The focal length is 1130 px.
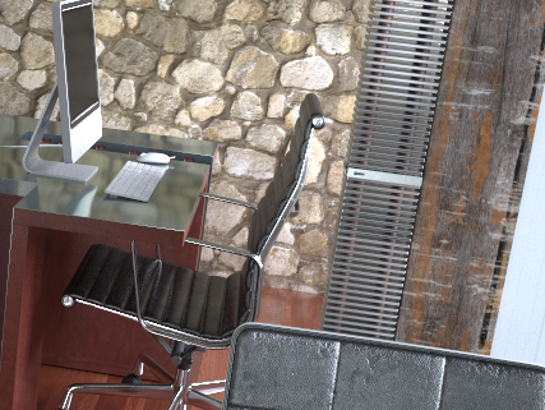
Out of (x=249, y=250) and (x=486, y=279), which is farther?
(x=249, y=250)

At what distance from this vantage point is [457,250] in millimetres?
1809

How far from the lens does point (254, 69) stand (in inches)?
186

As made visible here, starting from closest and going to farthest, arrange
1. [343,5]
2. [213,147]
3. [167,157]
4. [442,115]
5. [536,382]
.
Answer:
[536,382], [442,115], [167,157], [213,147], [343,5]

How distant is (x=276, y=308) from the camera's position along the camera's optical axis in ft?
15.2

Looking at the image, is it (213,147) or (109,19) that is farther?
(109,19)

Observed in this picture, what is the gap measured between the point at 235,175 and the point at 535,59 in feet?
10.3

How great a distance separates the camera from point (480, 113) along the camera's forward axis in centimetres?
176

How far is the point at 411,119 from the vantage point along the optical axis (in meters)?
1.76

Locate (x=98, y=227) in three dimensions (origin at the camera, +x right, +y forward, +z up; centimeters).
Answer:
(-42, 271, -6)

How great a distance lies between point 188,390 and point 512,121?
5.61ft

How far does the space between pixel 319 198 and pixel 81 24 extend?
1932 mm

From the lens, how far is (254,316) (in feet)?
9.49

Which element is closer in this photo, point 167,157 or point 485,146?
point 485,146

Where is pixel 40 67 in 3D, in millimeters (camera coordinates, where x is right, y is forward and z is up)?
(-982, 4727, 586)

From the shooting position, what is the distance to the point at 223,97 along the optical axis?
4.75 meters

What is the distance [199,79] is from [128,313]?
1.98 metres

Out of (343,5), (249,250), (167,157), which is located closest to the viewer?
(249,250)

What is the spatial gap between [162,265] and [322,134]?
1555mm

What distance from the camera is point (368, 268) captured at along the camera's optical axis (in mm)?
1805

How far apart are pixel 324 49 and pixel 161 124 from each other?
0.74 meters

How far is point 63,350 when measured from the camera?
3.65 meters

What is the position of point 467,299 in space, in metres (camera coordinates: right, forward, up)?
(0.30, 1.82, -0.15)
